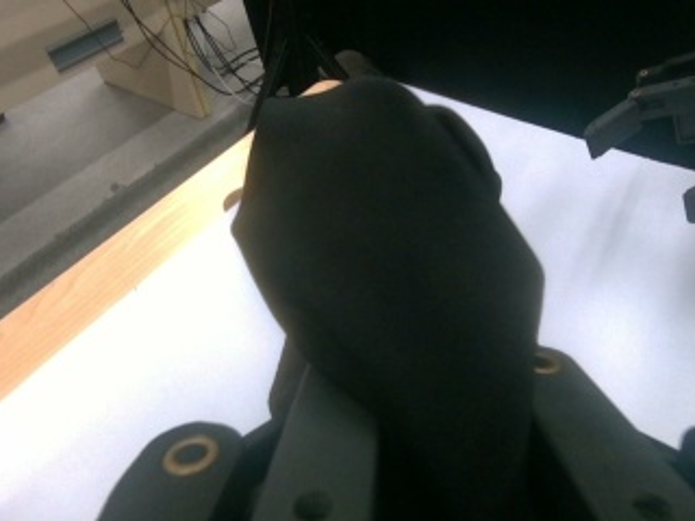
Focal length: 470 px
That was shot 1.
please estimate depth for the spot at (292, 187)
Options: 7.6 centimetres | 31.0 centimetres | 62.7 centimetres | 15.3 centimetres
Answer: 7.6 centimetres
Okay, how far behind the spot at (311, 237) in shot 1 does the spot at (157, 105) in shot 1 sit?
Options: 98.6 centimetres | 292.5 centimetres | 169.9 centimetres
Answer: 169.9 centimetres
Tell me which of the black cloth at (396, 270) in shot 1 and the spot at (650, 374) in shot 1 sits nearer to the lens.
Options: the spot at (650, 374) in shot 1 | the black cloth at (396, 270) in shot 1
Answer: the black cloth at (396, 270) in shot 1
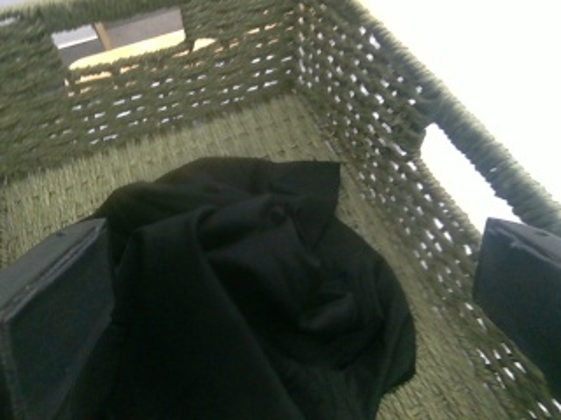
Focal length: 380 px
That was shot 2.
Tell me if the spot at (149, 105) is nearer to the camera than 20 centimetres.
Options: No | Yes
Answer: No
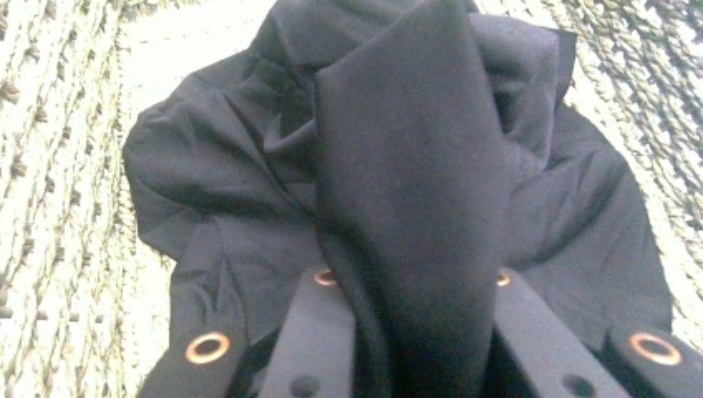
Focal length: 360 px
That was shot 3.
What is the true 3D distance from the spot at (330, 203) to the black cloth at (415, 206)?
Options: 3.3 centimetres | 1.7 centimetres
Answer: 1.7 centimetres
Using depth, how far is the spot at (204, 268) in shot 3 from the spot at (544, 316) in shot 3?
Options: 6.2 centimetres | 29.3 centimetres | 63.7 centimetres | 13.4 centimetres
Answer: 13.4 centimetres
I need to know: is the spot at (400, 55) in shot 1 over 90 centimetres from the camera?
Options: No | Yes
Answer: Yes
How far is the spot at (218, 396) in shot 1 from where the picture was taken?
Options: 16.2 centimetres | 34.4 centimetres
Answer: 34.4 centimetres
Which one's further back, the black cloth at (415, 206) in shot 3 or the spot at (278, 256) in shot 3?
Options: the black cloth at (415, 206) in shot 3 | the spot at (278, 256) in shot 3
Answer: the spot at (278, 256) in shot 3
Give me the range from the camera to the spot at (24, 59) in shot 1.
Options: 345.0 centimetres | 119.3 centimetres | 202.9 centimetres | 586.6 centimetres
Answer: 119.3 centimetres
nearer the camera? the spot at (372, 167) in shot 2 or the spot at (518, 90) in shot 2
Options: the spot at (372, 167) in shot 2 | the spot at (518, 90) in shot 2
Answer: the spot at (372, 167) in shot 2
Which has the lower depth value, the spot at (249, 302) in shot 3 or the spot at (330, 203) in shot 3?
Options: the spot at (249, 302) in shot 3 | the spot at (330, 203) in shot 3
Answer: the spot at (330, 203) in shot 3
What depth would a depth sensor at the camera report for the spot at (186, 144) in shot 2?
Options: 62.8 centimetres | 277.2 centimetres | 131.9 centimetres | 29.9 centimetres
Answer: 29.9 centimetres
